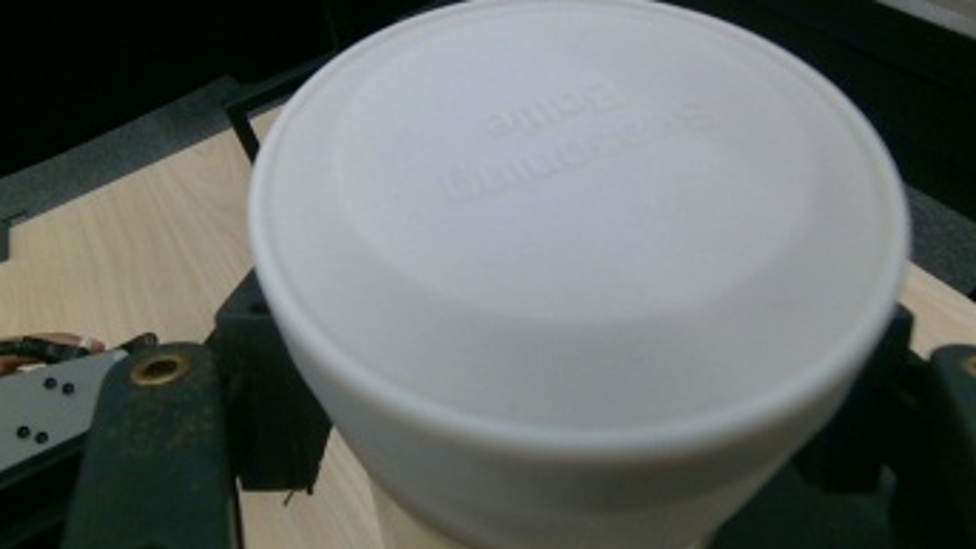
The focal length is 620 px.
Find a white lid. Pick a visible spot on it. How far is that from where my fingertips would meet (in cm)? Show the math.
Where the fingertips would meet: pixel (526, 243), depth ≈ 11.2 cm
White lid: pixel (579, 220), depth ≈ 7.0 cm
Ahead = object depth - fingertip depth = 7.0 - 11.2 = -4.2 cm
Right of the fingertips ≈ 0.3 cm
Down from the fingertips ≈ -0.5 cm
Distance = √(ahead² + right² + down²) = √((-4.2)² + 0.3² + (-0.5)²) = 4.2 cm
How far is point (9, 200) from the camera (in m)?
1.387
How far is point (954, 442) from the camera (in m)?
0.067
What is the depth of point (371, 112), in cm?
8.2
